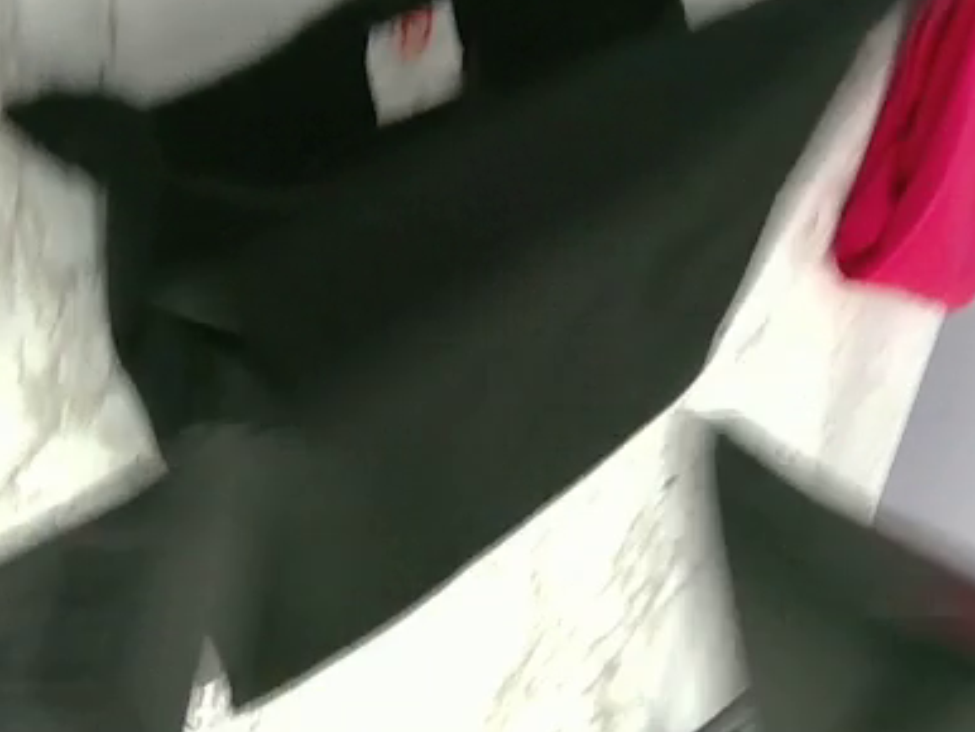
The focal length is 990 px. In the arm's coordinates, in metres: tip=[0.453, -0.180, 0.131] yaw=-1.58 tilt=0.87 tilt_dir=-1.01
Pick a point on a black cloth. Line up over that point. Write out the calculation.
Black cloth: at (342, 455)
Spot straight below the gripper: (105, 233)
Error right in the picture ≈ 0.048 m
Error up in the picture ≈ -0.077 m
Picture right, in the arm's axes = (cos(yaw), sin(yaw)) = (cos(-1.58), sin(-1.58)) = (-0.009, -1.000)
Picture up, in the arm's axes = (-sin(yaw), cos(yaw)) = (1.000, -0.009)
Move = error right × picture right + error up × picture up = 0.048 × (-0.009, -1.000) + (-0.077) × (1.000, -0.009) = (-0.077, -0.047) m
New position = tip + move = (0.453, -0.180) + (-0.077, -0.047) = (0.376, -0.227) m
Length of the move = √((-0.077)² + (-0.047)²) = 0.090 m
Lined up before moving (within 0.02 m)? 0.090 ≥ 0.02, so no
